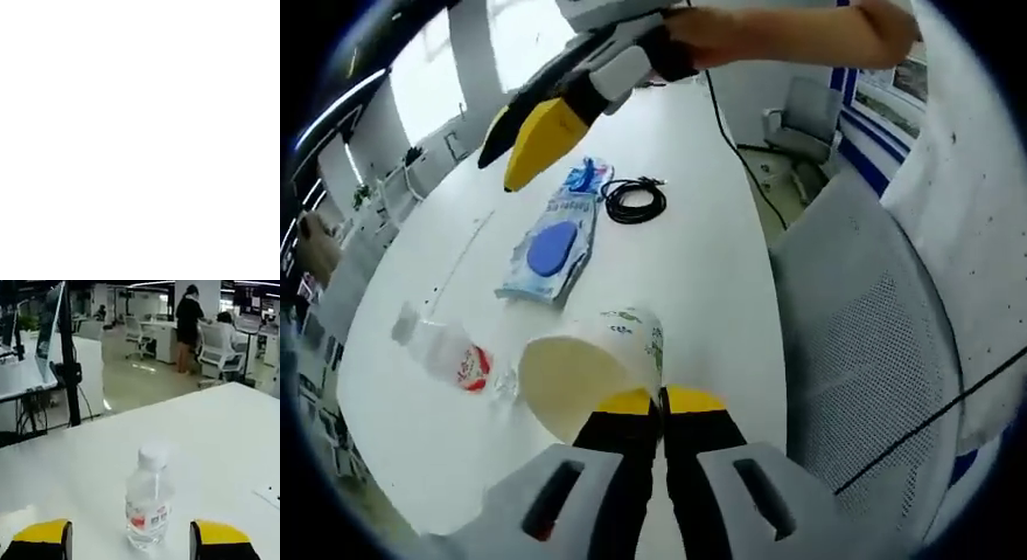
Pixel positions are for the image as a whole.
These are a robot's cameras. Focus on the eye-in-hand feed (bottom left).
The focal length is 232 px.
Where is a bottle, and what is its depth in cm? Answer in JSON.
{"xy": [149, 498], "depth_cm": 25.8}
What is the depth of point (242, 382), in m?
3.21
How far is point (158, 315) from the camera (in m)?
5.21
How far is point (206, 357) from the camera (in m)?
2.96
